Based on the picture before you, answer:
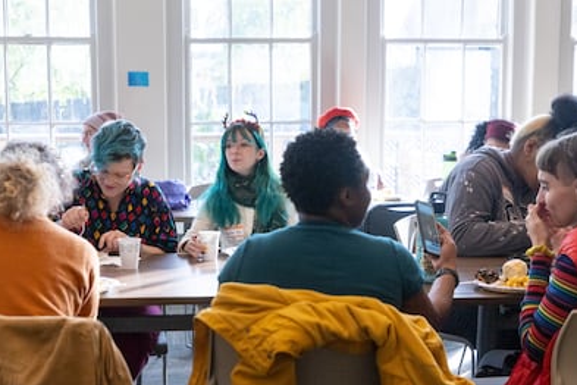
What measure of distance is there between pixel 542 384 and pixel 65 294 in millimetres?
1236

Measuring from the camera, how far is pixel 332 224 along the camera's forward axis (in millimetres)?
1838

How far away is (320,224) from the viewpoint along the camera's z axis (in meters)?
1.83

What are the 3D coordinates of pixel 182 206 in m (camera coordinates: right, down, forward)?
(-0.63, 0.08, 4.82)

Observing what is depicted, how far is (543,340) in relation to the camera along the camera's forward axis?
2.03m

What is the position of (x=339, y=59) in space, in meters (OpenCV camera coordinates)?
(0.36, -0.95, 5.80)

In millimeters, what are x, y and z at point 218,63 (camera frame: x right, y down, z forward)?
(-504, -917, 5781)

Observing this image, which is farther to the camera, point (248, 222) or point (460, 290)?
point (248, 222)

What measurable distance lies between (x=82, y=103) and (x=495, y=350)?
376 cm

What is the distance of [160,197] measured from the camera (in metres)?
3.29

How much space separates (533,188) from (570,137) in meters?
1.02

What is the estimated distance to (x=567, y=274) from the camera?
1996 millimetres

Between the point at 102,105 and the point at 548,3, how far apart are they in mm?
3277

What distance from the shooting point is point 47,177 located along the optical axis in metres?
2.16

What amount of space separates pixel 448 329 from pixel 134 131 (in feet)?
4.80

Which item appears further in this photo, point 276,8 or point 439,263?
point 276,8

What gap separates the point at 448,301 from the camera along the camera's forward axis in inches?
83.3

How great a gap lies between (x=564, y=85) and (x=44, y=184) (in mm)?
4852

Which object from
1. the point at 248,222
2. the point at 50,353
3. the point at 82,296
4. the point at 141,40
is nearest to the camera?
the point at 50,353

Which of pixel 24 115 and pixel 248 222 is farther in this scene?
pixel 24 115

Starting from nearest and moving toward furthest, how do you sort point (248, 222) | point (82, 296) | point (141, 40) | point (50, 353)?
point (50, 353) → point (82, 296) → point (248, 222) → point (141, 40)

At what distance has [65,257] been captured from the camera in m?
2.09

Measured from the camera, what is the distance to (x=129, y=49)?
552 cm
